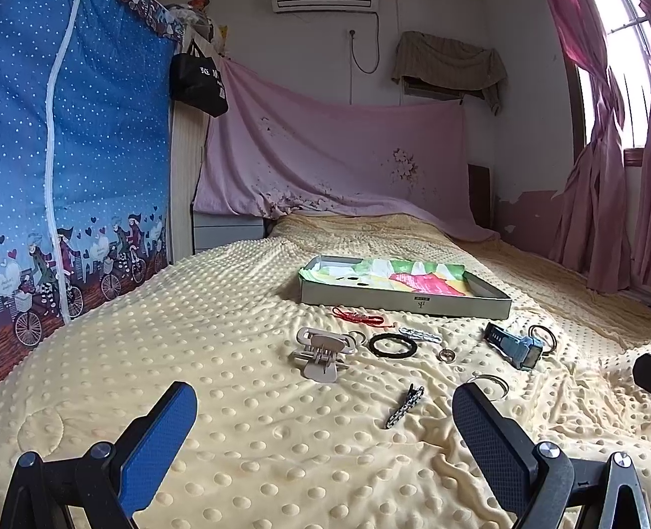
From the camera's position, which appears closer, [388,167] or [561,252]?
[561,252]

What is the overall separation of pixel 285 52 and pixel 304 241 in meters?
1.65

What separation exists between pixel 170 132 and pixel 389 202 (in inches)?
47.13

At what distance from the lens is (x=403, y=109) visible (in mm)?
1879

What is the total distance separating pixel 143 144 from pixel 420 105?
5.686ft

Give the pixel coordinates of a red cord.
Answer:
[359, 317]

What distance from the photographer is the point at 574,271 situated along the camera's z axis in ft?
3.19

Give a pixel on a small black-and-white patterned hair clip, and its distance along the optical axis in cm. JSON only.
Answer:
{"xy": [404, 406], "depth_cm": 23.2}

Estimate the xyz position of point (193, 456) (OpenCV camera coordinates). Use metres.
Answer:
(-0.092, 0.130, 0.168)

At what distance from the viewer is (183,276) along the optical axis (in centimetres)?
52.5

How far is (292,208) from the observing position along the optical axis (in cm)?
163.4

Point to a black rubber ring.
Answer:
[393,346]

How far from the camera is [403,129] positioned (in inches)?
74.35

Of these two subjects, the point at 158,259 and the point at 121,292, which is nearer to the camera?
the point at 121,292

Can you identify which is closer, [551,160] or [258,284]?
[258,284]

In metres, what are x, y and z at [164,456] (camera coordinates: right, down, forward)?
(-0.050, 0.058, 0.072)

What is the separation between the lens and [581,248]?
948 millimetres

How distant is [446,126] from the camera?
186.9cm

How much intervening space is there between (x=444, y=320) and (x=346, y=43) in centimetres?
217.2

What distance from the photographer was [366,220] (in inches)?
61.92
